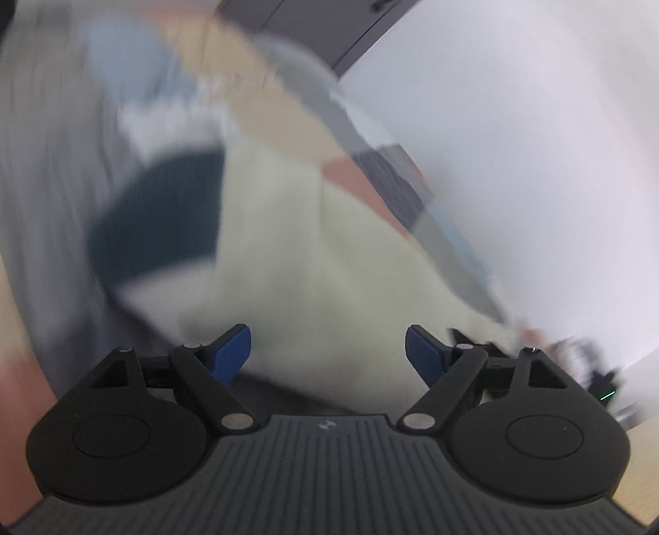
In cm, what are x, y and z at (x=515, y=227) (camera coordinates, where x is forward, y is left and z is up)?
(109.0, -76.5, 11.8)

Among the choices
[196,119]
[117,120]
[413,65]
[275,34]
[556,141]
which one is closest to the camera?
[117,120]

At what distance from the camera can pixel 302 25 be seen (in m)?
1.134

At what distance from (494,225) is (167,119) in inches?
47.51

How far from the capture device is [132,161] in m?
0.221

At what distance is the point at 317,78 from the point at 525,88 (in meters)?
0.828

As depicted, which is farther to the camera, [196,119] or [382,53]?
[382,53]

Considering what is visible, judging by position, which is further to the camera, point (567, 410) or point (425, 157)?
point (425, 157)

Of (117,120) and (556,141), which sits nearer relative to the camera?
(117,120)

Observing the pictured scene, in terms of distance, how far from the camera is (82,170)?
0.182m

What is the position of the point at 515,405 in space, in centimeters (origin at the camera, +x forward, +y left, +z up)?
(5.8, -4.6, -3.6)

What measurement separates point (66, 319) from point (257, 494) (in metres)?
0.173

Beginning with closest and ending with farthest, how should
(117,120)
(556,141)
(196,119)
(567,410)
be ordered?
1. (567,410)
2. (117,120)
3. (196,119)
4. (556,141)

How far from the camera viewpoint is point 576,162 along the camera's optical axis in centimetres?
87.2

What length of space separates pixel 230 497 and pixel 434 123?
4.190 feet

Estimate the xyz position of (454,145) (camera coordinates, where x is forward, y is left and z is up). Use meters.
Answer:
(1.091, -0.500, 0.437)

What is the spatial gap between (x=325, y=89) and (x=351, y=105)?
0.096 meters

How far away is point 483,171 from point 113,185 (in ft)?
3.969

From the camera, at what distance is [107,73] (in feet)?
0.794

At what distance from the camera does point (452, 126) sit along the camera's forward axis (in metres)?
1.066

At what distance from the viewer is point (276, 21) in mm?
1167

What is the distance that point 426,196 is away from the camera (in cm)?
74.5

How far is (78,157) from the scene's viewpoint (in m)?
0.183
